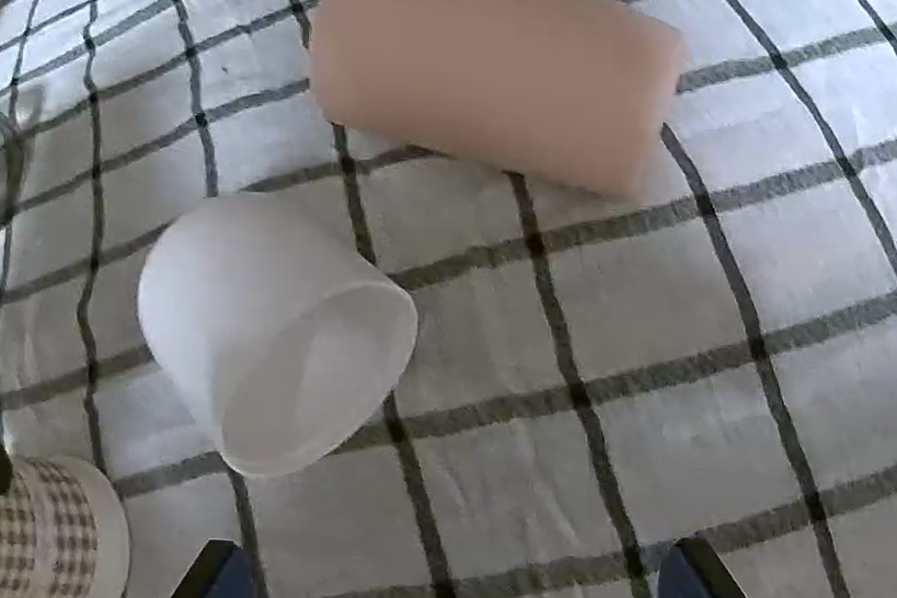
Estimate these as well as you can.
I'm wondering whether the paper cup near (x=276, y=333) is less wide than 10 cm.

Yes

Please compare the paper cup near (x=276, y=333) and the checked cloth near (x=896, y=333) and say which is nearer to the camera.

paper cup

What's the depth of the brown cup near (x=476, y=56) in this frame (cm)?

17.7

